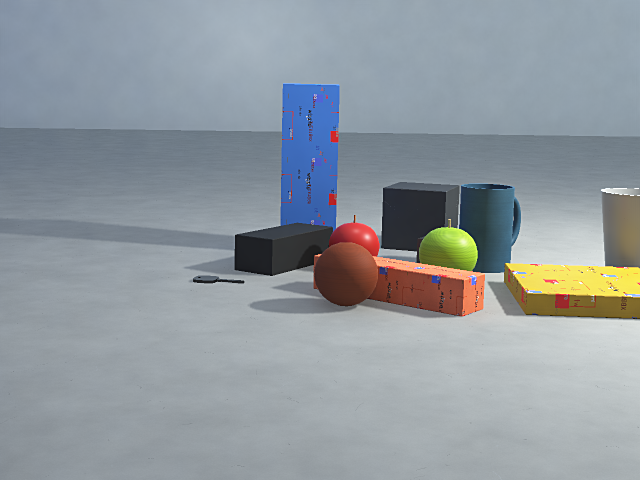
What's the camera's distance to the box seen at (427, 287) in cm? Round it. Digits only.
97
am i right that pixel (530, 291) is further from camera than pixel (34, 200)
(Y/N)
N
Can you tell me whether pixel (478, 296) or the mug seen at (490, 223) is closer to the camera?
pixel (478, 296)
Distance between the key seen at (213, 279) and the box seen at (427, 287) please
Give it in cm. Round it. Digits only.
26
